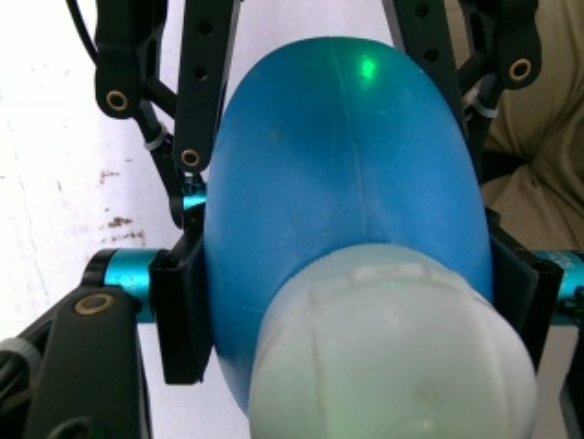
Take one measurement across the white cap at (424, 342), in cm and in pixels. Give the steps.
True size: about 3.8 cm
Edges: (258, 342), (520, 342)
Size in the image = 520 - 258 = 262 px
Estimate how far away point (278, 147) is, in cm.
7.3
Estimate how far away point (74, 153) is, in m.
0.272
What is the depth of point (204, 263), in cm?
8.8
